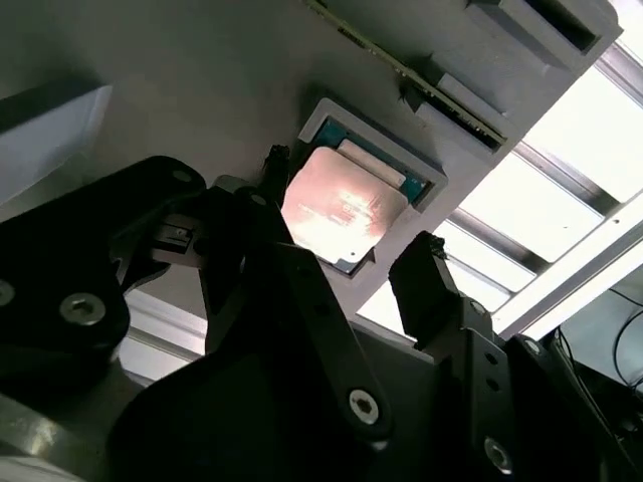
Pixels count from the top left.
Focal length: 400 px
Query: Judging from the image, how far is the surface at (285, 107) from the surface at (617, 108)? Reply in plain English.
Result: Around 128 mm.
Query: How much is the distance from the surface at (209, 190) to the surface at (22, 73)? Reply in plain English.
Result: My estimate is 100 mm.
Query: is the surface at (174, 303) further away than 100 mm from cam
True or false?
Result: True.
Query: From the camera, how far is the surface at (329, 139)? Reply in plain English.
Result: 144 mm or so.
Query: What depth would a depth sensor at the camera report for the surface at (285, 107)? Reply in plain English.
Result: Looks like 149 mm.
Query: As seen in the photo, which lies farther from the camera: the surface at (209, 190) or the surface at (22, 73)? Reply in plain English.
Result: The surface at (22, 73) is farther.
